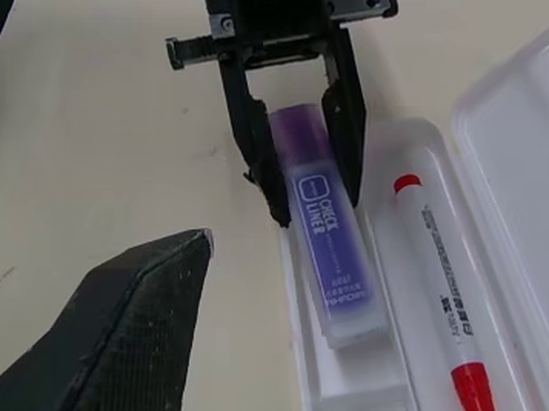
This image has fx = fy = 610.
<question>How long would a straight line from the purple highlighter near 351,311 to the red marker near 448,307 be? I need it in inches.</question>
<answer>Straight line: 1.6 in.</answer>
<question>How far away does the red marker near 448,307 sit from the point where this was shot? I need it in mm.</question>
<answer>Depth: 246 mm.</answer>
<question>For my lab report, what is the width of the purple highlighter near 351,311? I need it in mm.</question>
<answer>I'd say 25 mm.</answer>
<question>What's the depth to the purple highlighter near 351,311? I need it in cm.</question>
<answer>It's roughly 23.5 cm from the lens.</answer>
